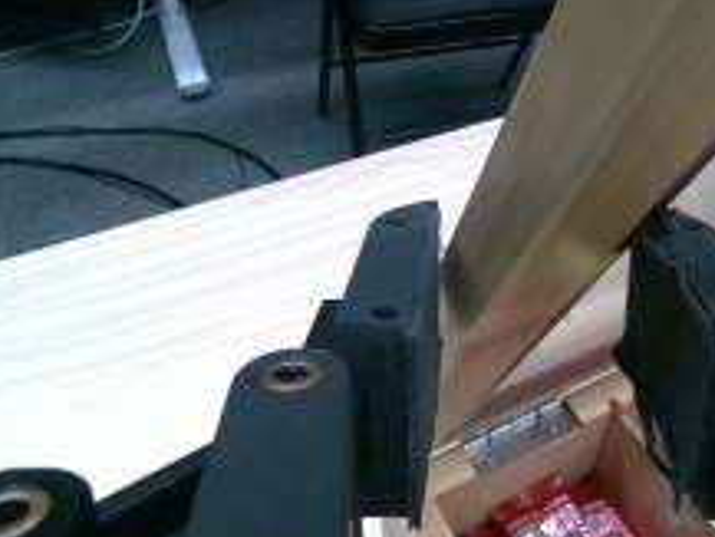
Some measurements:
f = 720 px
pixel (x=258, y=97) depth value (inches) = 66.6
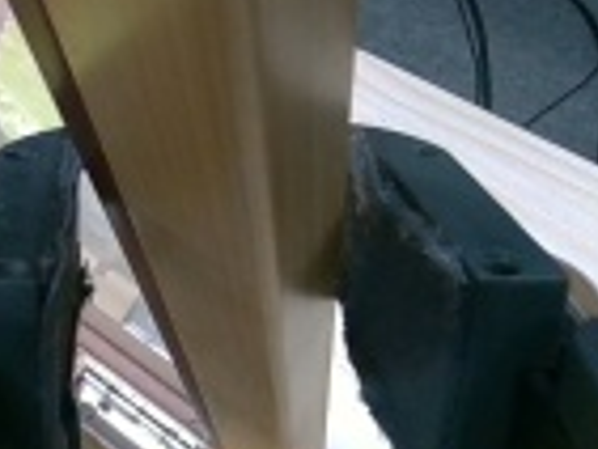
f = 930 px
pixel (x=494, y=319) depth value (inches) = 3.1
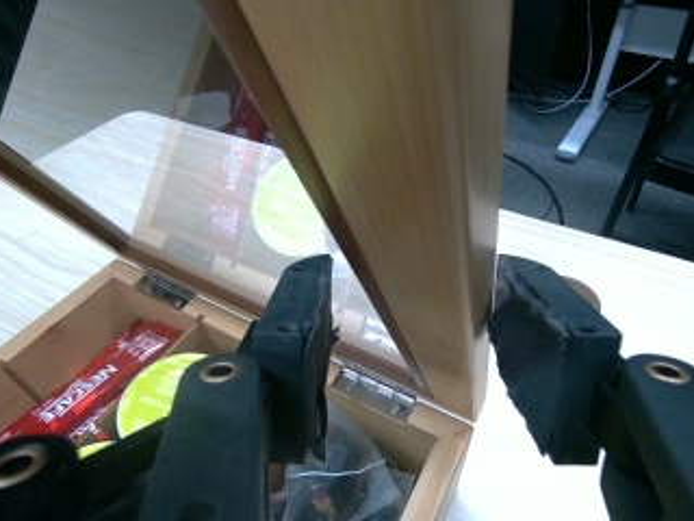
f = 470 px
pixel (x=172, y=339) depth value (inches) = 10.8
